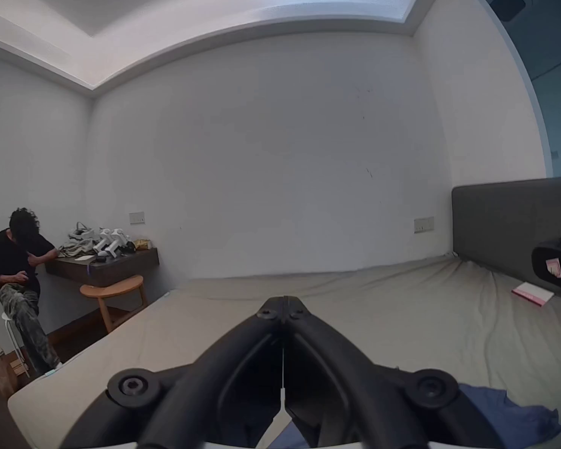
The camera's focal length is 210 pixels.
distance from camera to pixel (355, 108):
1.29 metres.
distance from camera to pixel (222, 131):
1.40 metres.
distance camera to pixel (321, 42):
1.25 metres.
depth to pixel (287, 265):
1.45 metres.
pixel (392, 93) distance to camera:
1.24 metres.
